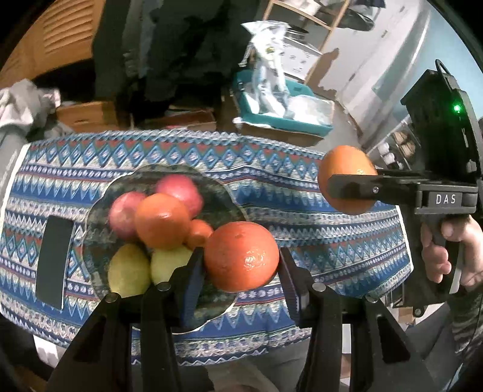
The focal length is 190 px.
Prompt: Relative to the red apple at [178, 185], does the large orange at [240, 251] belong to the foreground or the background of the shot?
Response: the foreground

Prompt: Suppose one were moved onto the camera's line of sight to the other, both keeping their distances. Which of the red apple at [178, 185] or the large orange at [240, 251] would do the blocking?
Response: the large orange

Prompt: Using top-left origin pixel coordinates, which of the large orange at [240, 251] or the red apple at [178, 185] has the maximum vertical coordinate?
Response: the large orange

